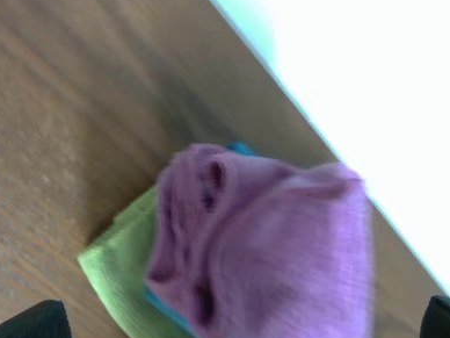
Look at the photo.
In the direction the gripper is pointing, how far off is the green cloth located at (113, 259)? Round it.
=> It's 11 centimeters.
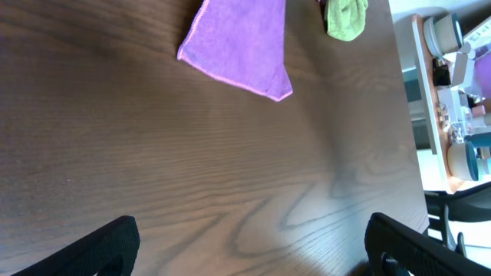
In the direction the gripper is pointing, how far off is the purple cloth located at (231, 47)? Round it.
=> It's 29 centimeters.
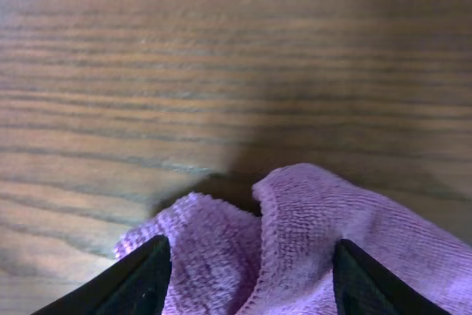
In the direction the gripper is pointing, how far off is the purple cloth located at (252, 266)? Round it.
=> It's 1 centimeter.
